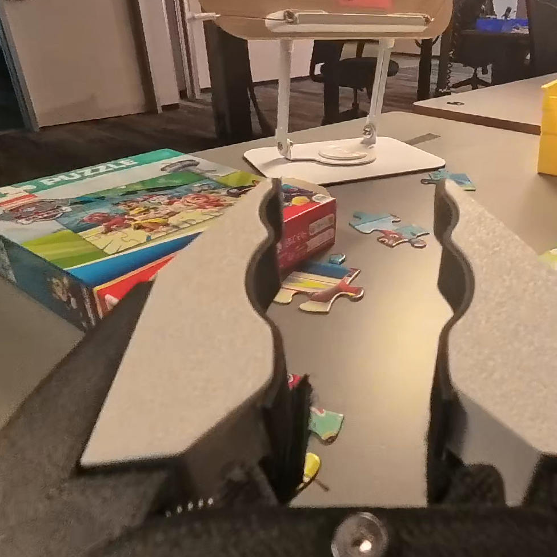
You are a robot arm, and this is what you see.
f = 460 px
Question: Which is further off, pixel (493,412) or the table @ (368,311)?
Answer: The table @ (368,311) is further away.

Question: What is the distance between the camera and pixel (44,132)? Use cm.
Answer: About 368.6cm.

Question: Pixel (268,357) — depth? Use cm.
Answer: Estimated at 8.0cm.

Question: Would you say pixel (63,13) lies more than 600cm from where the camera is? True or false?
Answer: False.

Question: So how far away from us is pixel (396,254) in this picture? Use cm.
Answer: Looks like 35.1cm.

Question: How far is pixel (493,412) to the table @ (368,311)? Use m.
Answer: I'd say 0.227m.

